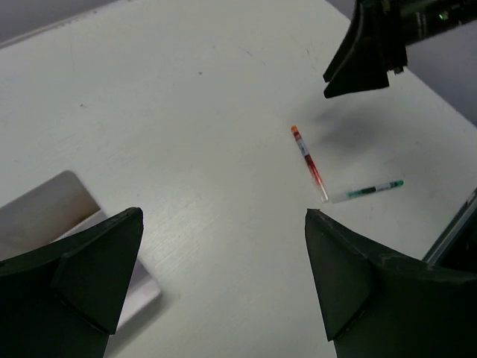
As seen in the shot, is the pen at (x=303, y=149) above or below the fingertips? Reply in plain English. In the shot, the pen at (x=303, y=149) is above the fingertips.
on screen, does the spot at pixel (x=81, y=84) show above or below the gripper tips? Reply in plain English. The spot at pixel (x=81, y=84) appears above the gripper tips in the image.
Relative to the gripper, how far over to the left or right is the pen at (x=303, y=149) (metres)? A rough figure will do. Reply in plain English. The left-right offset of the pen at (x=303, y=149) with respect to the end effector is 0.12 m right.
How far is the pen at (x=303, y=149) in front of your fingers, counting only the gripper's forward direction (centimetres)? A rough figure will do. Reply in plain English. Only counting the approach direction, the pen at (x=303, y=149) is forward of the fingertip plane by 28 cm.
